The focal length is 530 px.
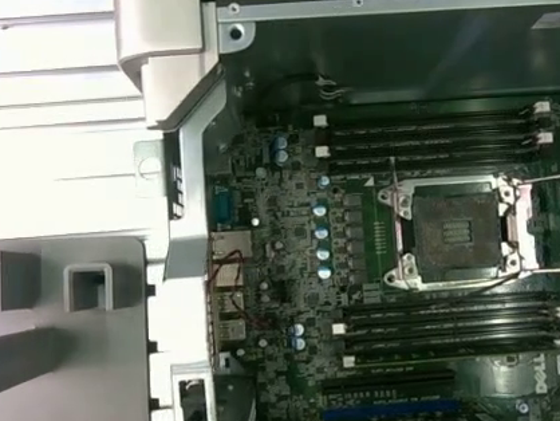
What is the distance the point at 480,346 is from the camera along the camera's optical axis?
1.134ft

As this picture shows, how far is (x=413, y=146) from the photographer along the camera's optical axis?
362 millimetres

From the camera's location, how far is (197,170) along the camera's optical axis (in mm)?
226

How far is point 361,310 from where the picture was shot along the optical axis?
1.145 feet

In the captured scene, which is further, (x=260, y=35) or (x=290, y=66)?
(x=290, y=66)

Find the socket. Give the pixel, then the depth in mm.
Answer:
(453, 232), 354 mm

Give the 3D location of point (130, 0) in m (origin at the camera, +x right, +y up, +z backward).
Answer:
(-0.060, 0.083, -0.219)

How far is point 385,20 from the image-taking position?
227 mm

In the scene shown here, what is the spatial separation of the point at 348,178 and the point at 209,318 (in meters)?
0.18

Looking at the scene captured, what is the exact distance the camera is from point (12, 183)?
0.38 m

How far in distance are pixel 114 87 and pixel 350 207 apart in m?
0.19

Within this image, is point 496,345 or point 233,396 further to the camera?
point 496,345

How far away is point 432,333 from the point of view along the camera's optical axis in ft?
1.14

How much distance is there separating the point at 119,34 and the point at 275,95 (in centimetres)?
13.1

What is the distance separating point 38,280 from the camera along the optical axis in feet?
1.21

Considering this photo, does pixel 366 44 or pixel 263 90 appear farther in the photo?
pixel 263 90

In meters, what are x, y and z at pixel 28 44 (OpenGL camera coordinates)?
(-0.180, 0.118, -0.393)

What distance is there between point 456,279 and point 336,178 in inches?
4.15
